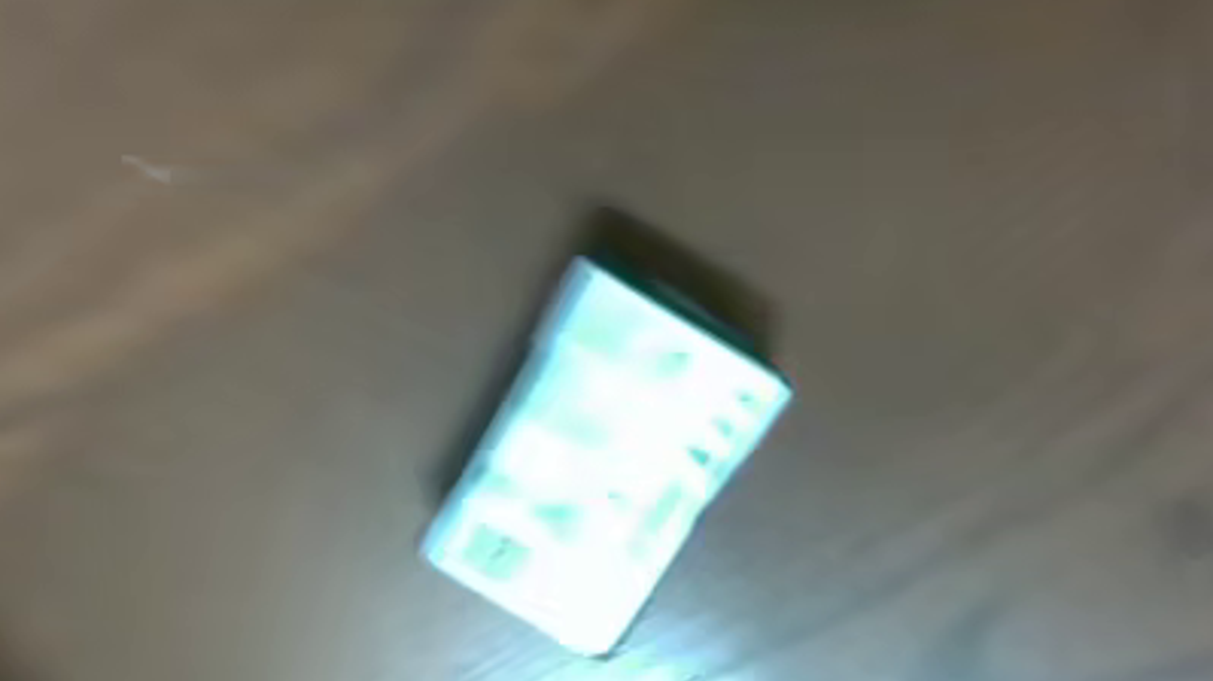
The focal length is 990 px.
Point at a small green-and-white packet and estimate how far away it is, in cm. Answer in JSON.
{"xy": [609, 457], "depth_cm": 24.3}
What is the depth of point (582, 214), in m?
0.260
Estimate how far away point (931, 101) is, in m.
0.250
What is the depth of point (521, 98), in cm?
25.5
